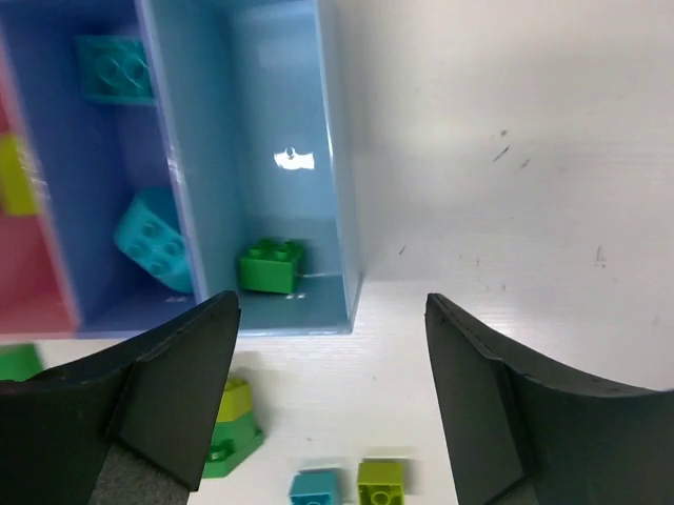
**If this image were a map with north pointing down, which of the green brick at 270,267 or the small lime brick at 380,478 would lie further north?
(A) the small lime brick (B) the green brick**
A

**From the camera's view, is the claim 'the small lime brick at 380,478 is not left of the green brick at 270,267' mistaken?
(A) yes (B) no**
B

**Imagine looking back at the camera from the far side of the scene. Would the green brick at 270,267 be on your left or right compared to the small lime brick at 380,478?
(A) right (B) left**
A

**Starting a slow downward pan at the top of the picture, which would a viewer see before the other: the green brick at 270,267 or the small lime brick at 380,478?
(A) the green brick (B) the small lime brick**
A

